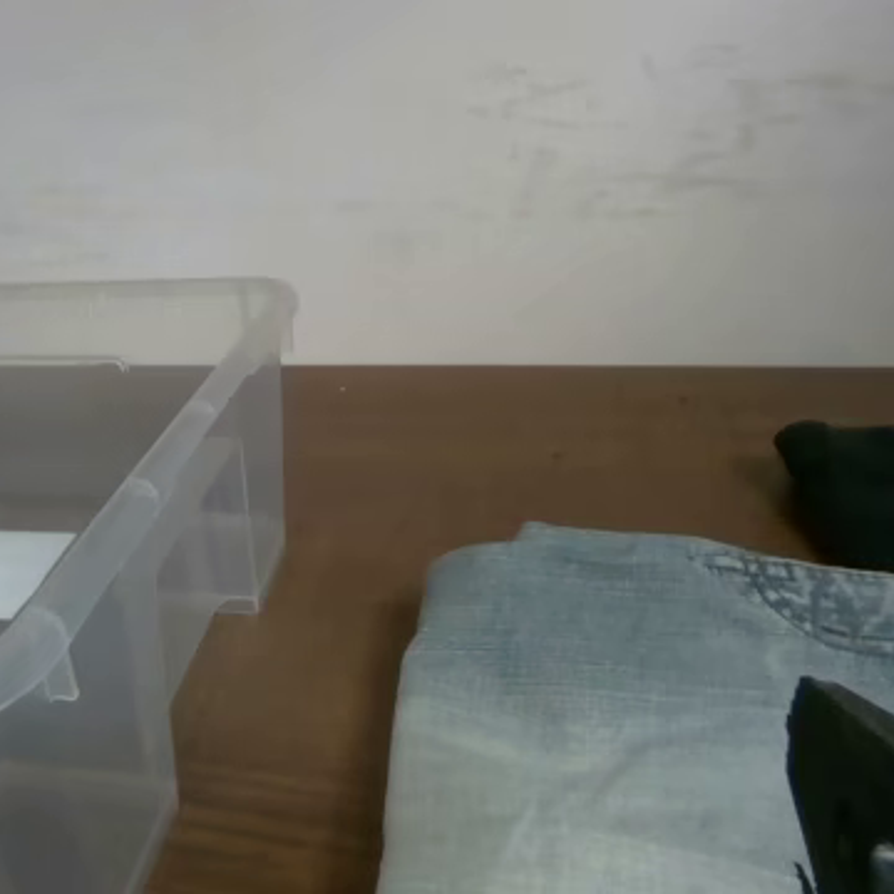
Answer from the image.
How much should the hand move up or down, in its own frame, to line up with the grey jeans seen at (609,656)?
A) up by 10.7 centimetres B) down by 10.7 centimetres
B
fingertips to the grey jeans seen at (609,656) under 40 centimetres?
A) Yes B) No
A
